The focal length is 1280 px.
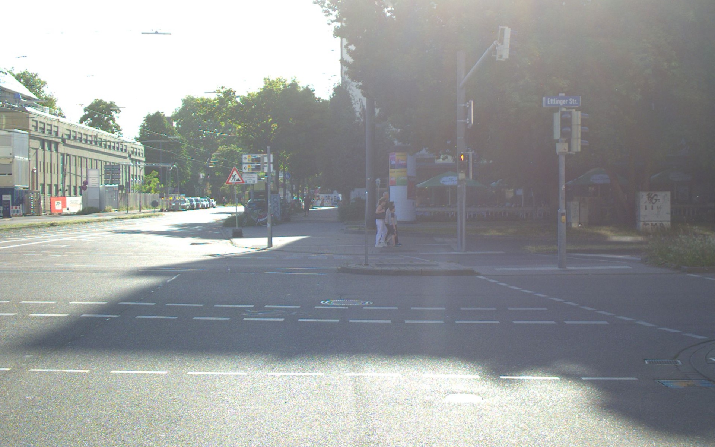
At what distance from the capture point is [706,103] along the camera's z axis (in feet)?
141

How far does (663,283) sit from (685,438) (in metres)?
14.1

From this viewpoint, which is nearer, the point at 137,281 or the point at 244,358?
the point at 244,358

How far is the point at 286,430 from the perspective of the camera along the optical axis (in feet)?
28.7

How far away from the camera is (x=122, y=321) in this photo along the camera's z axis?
16.0m

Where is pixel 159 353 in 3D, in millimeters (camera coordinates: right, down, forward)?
(-1971, 1351, 12897)

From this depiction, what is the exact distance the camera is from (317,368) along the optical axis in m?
11.9

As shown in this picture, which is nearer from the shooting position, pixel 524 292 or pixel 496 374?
pixel 496 374

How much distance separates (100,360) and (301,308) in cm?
613

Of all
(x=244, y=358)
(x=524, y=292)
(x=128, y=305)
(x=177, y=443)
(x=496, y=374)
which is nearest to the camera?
(x=177, y=443)

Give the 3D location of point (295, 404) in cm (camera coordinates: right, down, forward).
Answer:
(-46, 142, 981)

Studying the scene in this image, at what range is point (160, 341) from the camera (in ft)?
45.8

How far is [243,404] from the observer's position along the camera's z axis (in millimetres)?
9765

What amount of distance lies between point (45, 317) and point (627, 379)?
8.01m

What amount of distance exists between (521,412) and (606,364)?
3.17 m

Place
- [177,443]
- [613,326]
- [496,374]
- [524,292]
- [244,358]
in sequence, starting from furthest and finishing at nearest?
1. [524,292]
2. [613,326]
3. [244,358]
4. [496,374]
5. [177,443]

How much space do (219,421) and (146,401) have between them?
3.29ft

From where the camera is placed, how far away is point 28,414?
9.23 metres

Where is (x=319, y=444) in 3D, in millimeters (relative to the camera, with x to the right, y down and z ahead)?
(-235, 1464, 8338)

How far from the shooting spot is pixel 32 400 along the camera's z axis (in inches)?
384

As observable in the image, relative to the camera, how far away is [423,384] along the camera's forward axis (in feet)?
36.2

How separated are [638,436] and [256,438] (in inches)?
103

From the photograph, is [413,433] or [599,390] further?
[599,390]
